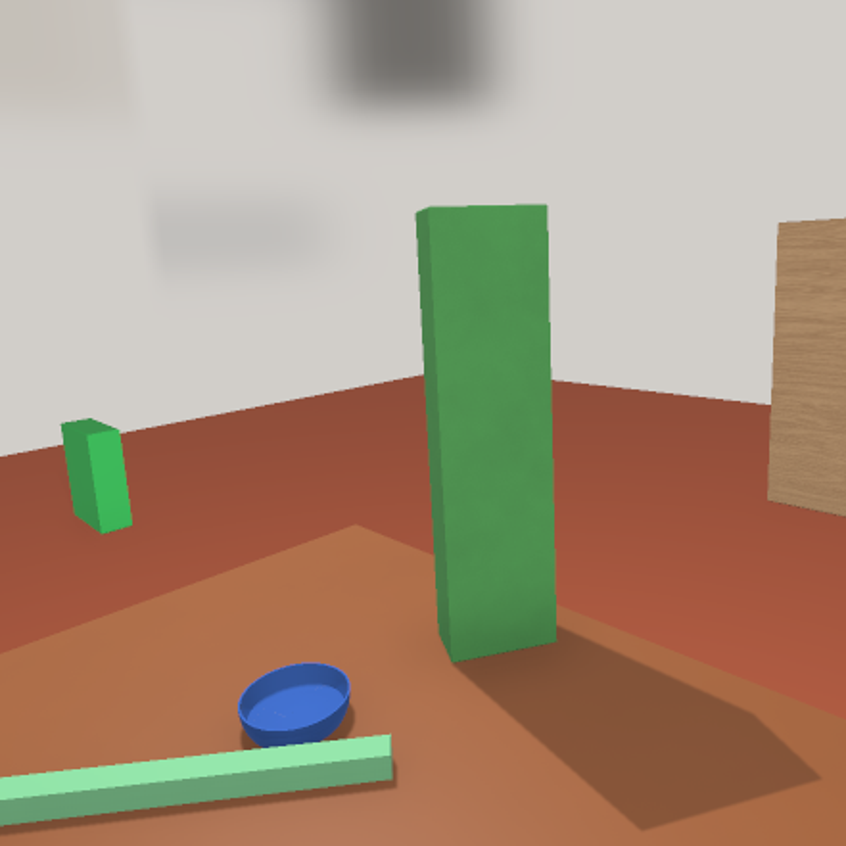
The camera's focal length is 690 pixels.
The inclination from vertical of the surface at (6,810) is 1°.
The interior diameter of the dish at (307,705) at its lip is 1.9 inches.
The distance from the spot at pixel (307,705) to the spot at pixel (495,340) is 7.8 inches.
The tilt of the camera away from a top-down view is 77°.
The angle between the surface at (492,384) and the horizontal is 90°.
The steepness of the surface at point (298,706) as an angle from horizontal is 0°.
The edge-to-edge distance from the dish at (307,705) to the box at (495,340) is 2.2 inches.
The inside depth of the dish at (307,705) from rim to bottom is 0.4 inches.
